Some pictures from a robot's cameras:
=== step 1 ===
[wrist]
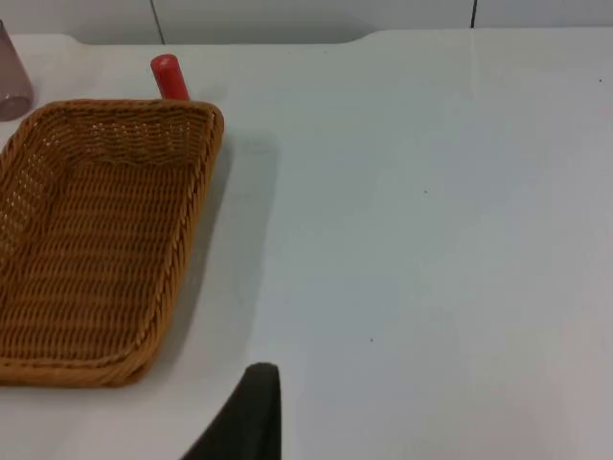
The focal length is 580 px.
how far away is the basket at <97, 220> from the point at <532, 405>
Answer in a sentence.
In the real scene, the point at <532, 405> and the basket at <97, 220> are separated by 15.7 in, point to point.
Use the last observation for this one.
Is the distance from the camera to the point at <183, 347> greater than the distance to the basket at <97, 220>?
No.
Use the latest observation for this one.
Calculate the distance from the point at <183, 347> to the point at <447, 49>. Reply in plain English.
Straight-line distance, the point at <183, 347> to the point at <447, 49>: 18.8 in.
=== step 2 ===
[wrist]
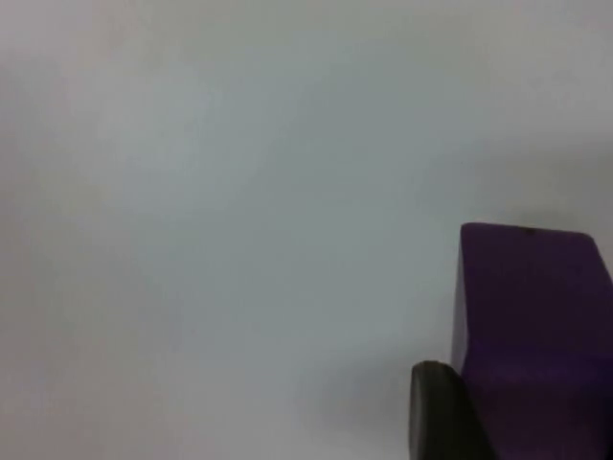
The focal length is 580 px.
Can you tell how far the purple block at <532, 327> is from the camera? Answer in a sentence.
The distance from the camera to the purple block at <532, 327> is 4.4 in.
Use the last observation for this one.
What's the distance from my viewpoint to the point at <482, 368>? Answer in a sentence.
From the lens, the point at <482, 368> is about 4.3 in away.
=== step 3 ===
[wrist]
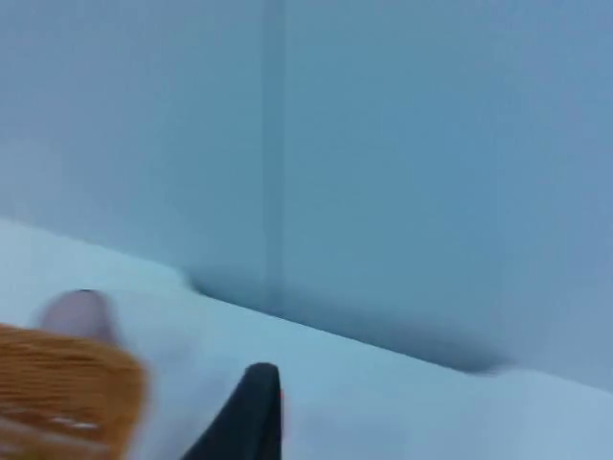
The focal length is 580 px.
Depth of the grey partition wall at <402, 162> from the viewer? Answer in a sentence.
The camera sees the grey partition wall at <402, 162> at a depth of 20.0 in.
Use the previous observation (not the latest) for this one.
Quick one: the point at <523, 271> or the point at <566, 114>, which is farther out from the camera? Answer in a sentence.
Measured from the camera, the farther of the point at <566, 114> and the point at <523, 271> is the point at <566, 114>.
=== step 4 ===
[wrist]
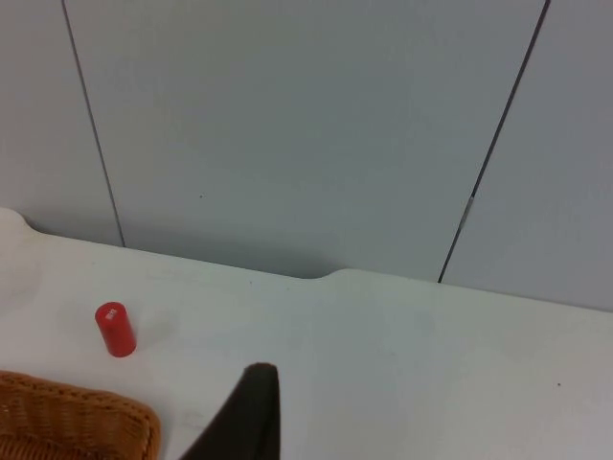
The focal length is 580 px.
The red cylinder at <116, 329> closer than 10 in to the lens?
No.
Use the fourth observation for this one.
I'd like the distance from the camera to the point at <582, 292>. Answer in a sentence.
From where the picture was taken, the point at <582, 292> is about 27.3 in away.
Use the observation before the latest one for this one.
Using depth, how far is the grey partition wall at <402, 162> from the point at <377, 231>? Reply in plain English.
Straight-line distance, the grey partition wall at <402, 162> to the point at <377, 231>: 3.7 in.
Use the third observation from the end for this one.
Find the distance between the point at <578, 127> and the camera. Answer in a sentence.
Along the camera's viewing axis, the point at <578, 127> is 8.1 in out.
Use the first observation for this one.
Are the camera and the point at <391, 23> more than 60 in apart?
No.
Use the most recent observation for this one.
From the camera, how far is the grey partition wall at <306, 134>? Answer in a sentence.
The grey partition wall at <306, 134> sits 22.8 in from the camera.
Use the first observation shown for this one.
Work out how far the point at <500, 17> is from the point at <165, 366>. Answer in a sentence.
The vector from the point at <500, 17> to the point at <165, 366> has a length of 23.1 in.
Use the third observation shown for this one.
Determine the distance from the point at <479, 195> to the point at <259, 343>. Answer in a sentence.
The actual distance between the point at <479, 195> and the point at <259, 343> is close to 11.8 in.
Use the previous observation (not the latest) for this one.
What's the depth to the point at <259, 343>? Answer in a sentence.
From the look of it, the point at <259, 343> is 26.1 in from the camera.
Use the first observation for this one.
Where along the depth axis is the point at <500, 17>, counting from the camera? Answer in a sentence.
Measured from the camera, the point at <500, 17> is 28.7 in away.
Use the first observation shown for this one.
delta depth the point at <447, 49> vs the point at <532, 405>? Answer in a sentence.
The distance from the camera to the point at <447, 49> minus the distance to the point at <532, 405> comes out to 11.9 in.
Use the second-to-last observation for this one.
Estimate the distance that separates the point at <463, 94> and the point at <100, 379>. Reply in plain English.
Straight-line distance, the point at <463, 94> to the point at <100, 379>: 14.9 in.
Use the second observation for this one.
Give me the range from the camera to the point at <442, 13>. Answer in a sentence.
The camera sees the point at <442, 13> at a depth of 8.5 in.
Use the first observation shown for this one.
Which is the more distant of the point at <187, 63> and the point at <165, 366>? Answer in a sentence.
Seen from the camera, of the point at <187, 63> and the point at <165, 366> the further one is the point at <187, 63>.
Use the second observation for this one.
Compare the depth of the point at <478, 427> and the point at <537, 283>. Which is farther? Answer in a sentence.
Between the point at <478, 427> and the point at <537, 283>, the object deeper in the scene is the point at <537, 283>.
